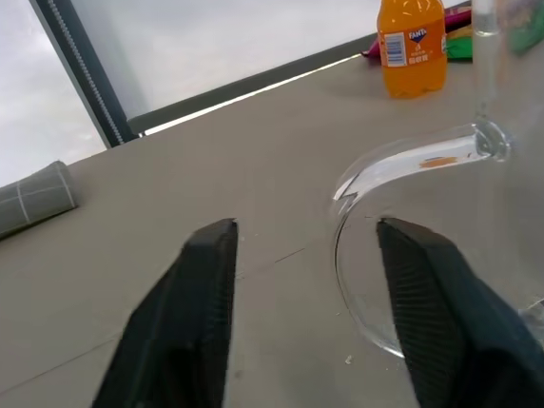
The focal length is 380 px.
(1) Quick one: depth of the spot at pixel (401,90)? Report lengths in centimetres. Reply in plain English.
Solution: The spot at pixel (401,90) has a depth from the camera of 37.0 centimeters.
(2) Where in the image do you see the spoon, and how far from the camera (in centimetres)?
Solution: I can't see the spoon here.
(3) How far does the orange bottle lie from the point of view of this shot? Report lengths in centimetres. Reply in plain English.
Solution: From the viewpoint of this photo, the orange bottle is 33.5 centimeters away.
